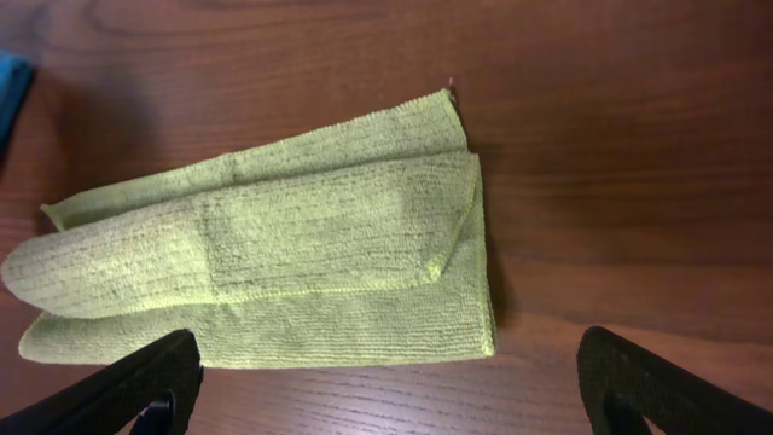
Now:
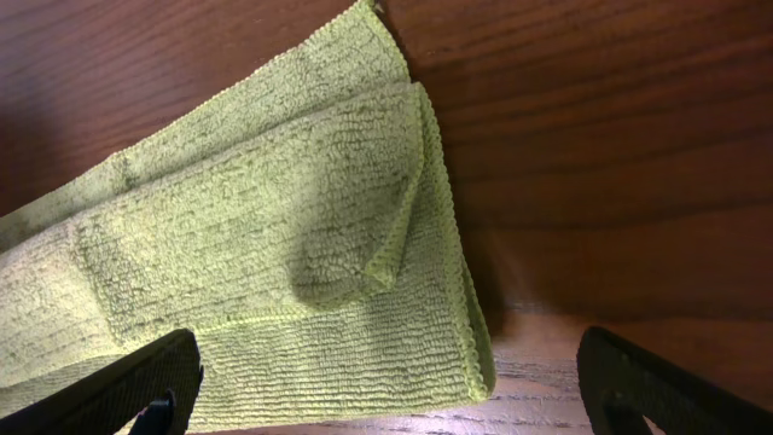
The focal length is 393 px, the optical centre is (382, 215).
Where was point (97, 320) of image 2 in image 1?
[197, 275]
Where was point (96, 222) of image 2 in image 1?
[218, 202]
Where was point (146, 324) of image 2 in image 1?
[238, 283]
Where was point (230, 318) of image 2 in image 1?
[309, 287]
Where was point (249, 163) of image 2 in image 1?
[353, 183]
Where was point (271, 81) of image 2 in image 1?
[367, 129]
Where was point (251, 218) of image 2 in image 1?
[343, 219]
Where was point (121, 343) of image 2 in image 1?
[216, 294]
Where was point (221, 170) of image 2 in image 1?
[331, 184]
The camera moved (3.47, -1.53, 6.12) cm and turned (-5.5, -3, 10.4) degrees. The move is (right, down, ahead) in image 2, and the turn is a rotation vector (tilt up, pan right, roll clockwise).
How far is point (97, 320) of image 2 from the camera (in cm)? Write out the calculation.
Same point in image 1: (197, 275)
Lens distortion: small
With the camera's turn undone = (197, 275) rotated by (5.5, 3, -10.4) degrees = (234, 265)
Parallax in x = 234 - 97 = 137 px
Pixels from centre = 234 - 382 = -148 px
Depth = (focal length * move right - pixels from centre * move ahead) / parallax = (393 * 3.47 - (-148) * 6.12) / 137 = (1363.71 - (-905.76)) / 137 = 2269.47 / 137 = 16.6 cm
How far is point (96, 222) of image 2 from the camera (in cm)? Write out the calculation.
Same point in image 1: (218, 202)
Lens distortion: small
With the camera's turn undone = (218, 202) rotated by (5.5, 3, -10.4) degrees = (238, 192)
Parallax in x = 238 - 96 = 142 px
Pixels from centre = 238 - 382 = -144 px
Depth = (focal length * move right - pixels from centre * move ahead) / parallax = (393 * 3.47 - (-144) * 6.12) / 142 = (1363.71 - (-881.28)) / 142 = 2244.99 / 142 = 15.8 cm
